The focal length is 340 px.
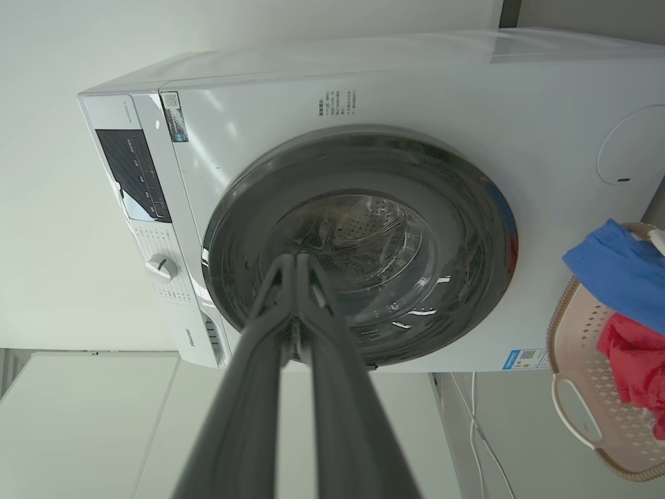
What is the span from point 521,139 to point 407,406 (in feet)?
4.167

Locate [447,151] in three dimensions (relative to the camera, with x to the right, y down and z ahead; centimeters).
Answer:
(13.6, -11.7, 42.6)

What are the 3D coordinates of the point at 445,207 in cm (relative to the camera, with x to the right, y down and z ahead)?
(15.2, -5.7, 48.7)

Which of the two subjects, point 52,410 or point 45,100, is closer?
point 45,100

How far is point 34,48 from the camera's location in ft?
2.810

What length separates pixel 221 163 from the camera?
0.468 meters

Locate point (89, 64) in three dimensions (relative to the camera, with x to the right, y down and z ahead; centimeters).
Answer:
(-70.4, -54.0, 89.7)

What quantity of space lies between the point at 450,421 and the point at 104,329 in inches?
63.97

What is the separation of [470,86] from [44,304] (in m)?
1.889

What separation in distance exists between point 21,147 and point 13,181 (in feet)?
0.520

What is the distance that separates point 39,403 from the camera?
135.5cm

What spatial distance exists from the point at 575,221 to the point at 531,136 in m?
0.172

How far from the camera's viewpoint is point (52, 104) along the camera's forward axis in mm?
950

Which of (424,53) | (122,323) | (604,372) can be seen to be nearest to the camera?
(424,53)

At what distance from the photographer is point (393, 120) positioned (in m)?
0.449

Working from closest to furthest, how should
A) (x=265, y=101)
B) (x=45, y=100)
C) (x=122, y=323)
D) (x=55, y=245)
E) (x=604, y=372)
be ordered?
(x=265, y=101) → (x=604, y=372) → (x=45, y=100) → (x=55, y=245) → (x=122, y=323)

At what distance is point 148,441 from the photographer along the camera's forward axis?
4.090 ft

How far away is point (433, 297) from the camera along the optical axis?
0.624 m

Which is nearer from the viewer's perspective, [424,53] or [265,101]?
[265,101]

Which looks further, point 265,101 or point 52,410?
point 52,410

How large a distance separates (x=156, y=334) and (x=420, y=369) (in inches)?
52.66

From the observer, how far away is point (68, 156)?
1.050 metres

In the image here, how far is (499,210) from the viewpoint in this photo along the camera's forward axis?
1.569 feet
